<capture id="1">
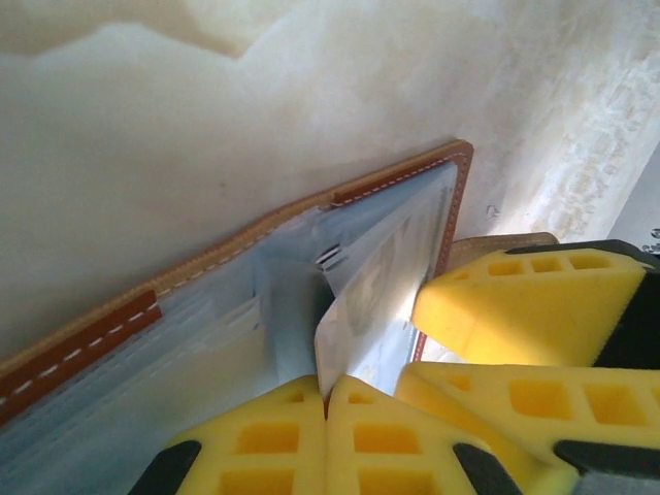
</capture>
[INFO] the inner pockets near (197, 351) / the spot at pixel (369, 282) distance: 1.7 inches
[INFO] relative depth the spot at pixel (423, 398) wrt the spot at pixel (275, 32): 0.9 inches
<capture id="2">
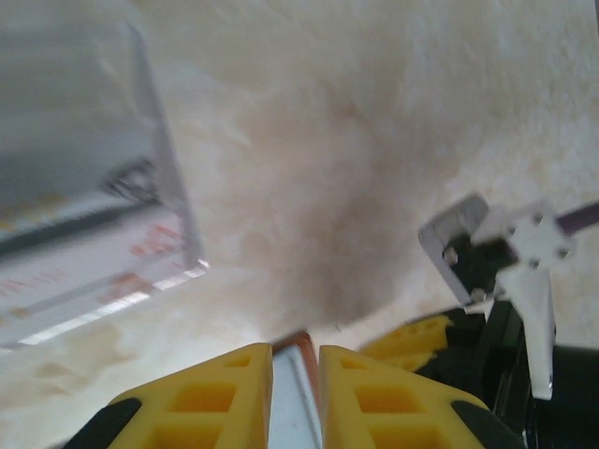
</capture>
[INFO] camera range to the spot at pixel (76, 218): 5.9 inches
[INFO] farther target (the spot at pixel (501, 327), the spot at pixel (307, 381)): the spot at pixel (307, 381)
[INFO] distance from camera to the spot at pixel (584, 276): 17.2 inches
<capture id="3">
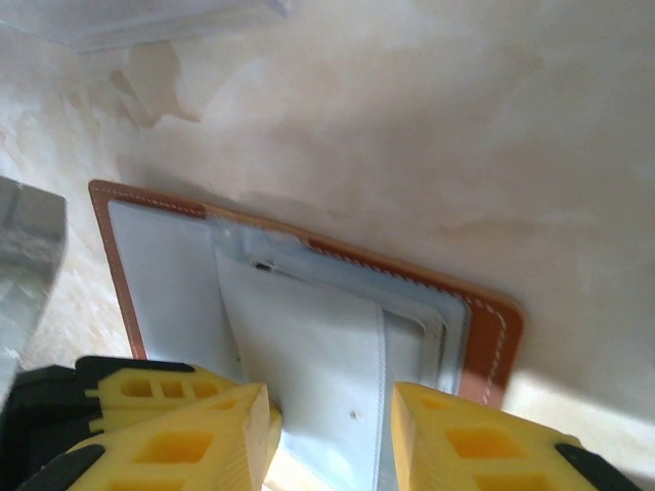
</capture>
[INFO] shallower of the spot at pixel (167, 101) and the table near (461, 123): the table near (461, 123)
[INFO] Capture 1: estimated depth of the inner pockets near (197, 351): 3.1 inches
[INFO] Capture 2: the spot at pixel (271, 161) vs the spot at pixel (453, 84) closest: the spot at pixel (271, 161)
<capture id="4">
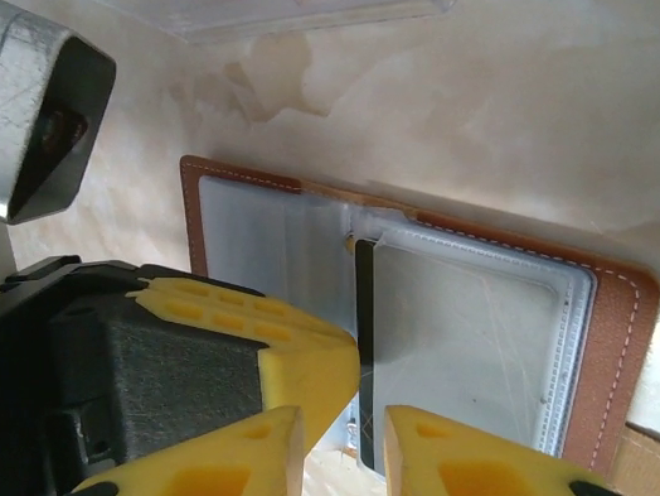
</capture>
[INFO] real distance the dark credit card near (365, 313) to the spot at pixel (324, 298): 0.8 inches
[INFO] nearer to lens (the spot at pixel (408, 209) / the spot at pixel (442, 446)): the spot at pixel (442, 446)
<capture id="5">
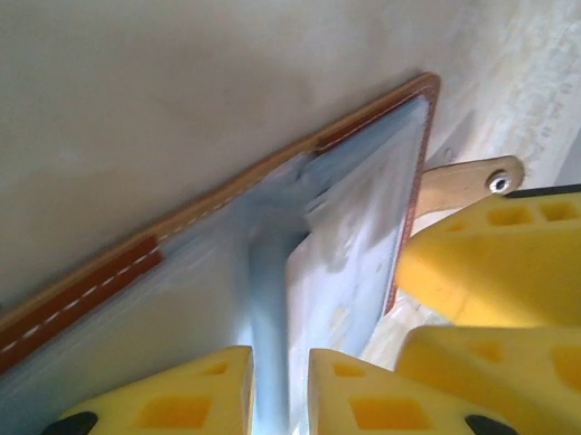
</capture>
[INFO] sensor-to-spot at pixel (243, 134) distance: 3.3 inches
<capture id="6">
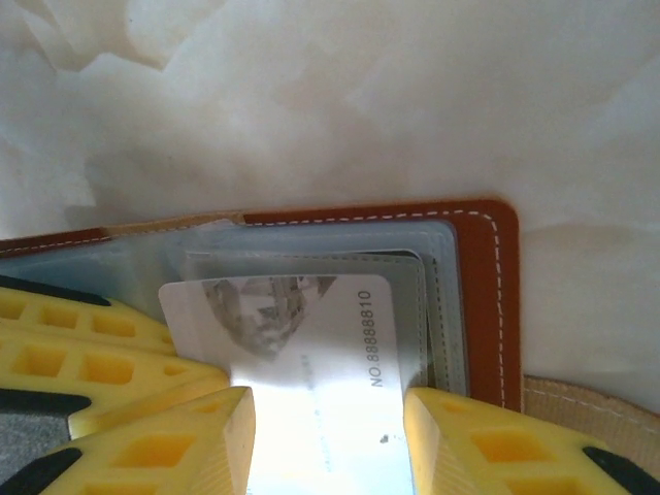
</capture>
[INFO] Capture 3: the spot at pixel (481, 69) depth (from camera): 2.9 inches
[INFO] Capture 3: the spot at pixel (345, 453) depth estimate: 5.3 inches
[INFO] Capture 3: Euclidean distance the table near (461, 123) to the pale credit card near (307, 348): 3.0 inches
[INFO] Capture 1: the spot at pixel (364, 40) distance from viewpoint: 3.0 inches
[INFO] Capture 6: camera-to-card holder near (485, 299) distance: 3.2 inches
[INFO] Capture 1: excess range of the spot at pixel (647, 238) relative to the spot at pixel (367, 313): 16.6 inches
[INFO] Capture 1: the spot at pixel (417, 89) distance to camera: 3.7 inches
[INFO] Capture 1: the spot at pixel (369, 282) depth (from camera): 3.9 inches
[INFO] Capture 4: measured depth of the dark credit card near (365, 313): 5.8 inches
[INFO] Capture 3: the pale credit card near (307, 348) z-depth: 4.8 inches
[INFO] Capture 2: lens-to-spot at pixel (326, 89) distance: 9.7 inches
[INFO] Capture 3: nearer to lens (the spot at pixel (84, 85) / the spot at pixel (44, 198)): the spot at pixel (44, 198)
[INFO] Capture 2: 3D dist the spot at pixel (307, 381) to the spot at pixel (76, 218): 6.8 inches
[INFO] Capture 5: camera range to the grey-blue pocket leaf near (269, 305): 3.8 inches
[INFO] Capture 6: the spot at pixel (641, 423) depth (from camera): 3.2 inches
